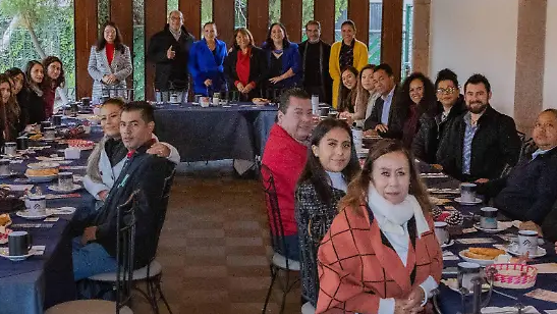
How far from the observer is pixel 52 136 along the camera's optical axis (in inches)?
291

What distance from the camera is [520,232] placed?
374 centimetres

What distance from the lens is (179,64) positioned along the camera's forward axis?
37.2 feet

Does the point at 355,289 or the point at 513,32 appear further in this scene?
the point at 513,32

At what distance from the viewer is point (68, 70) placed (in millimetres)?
14246

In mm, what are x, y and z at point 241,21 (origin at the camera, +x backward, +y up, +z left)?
(-13415, 2118, 577)

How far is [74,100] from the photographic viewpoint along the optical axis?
11.4 m

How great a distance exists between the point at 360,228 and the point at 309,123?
1.91 metres

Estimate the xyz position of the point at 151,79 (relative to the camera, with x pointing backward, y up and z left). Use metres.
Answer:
(-13.58, 1.24, 2.03)

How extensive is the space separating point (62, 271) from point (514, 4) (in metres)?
6.13

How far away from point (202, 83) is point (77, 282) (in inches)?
266

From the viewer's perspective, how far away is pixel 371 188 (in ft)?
10.9

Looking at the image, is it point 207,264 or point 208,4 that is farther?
point 208,4

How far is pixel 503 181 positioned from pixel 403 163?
2.58 metres

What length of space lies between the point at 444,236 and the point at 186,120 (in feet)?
19.1

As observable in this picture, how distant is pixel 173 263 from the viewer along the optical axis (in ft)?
20.5

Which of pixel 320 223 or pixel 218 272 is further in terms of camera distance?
pixel 218 272

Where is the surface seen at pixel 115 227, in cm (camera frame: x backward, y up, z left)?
(-426, -35, 81)

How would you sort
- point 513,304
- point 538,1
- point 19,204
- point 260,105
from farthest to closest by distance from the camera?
point 260,105 > point 538,1 > point 19,204 > point 513,304

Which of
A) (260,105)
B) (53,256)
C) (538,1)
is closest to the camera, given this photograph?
(53,256)

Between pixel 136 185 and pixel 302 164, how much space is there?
3.20ft

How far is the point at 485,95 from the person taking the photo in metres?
6.17

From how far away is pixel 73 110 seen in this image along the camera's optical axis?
31.3 feet
